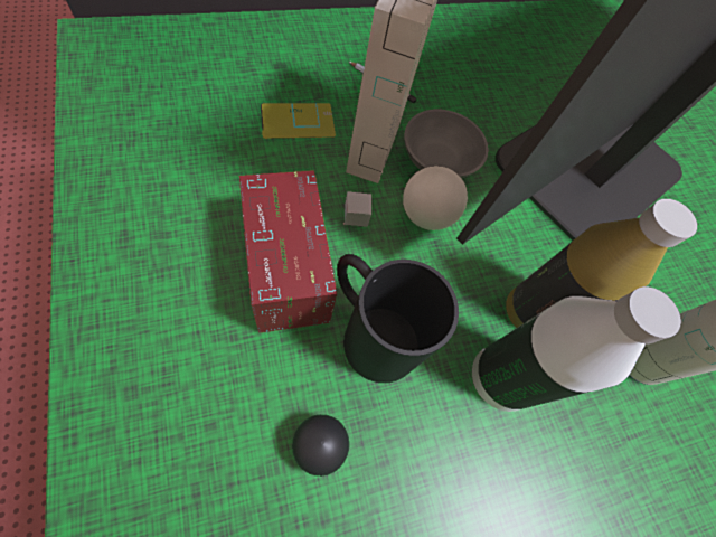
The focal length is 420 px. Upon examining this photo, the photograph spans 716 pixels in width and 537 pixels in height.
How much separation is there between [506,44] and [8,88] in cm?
171.1

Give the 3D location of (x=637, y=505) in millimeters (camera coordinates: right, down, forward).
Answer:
(247, 210, 370)

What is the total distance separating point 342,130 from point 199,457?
381 millimetres

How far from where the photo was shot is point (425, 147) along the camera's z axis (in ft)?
1.677

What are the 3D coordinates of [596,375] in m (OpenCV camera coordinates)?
(0.152, 0.068, 0.266)

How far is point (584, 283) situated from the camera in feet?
1.071

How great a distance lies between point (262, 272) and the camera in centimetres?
33.3

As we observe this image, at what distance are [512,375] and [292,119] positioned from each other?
0.377 m

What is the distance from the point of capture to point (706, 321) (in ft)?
1.099

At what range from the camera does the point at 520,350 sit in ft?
1.031

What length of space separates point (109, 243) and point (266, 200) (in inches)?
6.82

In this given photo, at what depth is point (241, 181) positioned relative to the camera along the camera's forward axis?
1.203 feet

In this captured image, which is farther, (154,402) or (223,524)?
(154,402)

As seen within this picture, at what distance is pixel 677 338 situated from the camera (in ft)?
1.180

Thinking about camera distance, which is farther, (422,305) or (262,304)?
(422,305)

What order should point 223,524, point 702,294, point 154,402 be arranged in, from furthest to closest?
point 702,294, point 154,402, point 223,524

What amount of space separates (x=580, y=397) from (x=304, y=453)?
27.2 cm

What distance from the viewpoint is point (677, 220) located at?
0.901ft

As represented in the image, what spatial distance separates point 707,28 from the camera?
0.980 feet

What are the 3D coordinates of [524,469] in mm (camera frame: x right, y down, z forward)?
(147, 178, 370)

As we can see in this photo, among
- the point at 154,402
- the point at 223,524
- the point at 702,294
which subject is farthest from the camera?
the point at 702,294

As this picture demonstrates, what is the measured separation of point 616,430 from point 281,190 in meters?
0.385
